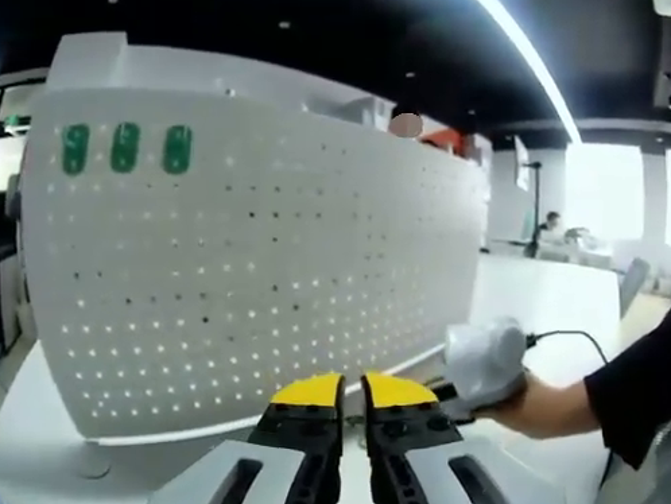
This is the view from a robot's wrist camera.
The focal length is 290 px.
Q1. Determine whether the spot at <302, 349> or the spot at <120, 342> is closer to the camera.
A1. spot at <120, 342>

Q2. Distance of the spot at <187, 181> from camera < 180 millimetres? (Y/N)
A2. N.

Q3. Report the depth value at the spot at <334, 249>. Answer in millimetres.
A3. 337

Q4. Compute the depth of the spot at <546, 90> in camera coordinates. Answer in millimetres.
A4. 2285

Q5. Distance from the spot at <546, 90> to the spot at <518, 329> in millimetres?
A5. 3678

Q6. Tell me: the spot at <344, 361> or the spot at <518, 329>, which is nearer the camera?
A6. spot at <518, 329>

